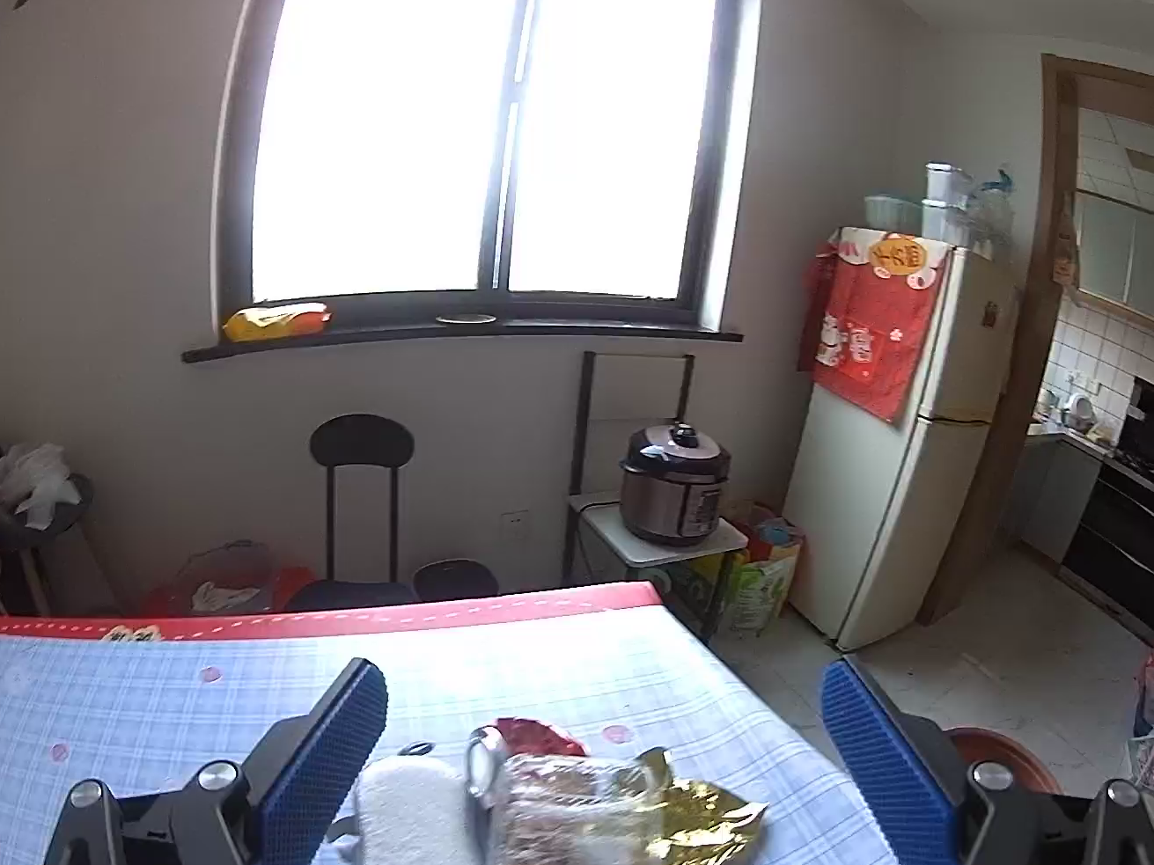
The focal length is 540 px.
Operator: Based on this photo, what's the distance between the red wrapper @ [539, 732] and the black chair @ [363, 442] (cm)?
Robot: Roughly 86.9 centimeters.
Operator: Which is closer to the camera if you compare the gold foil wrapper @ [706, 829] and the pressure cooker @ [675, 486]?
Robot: The gold foil wrapper.
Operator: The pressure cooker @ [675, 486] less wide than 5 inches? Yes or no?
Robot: No.
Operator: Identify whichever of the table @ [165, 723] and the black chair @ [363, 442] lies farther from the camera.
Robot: The black chair.
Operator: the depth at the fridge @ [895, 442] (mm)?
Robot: Roughly 1419 millimeters.
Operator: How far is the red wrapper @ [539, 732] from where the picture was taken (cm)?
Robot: Roughly 42.8 centimeters.
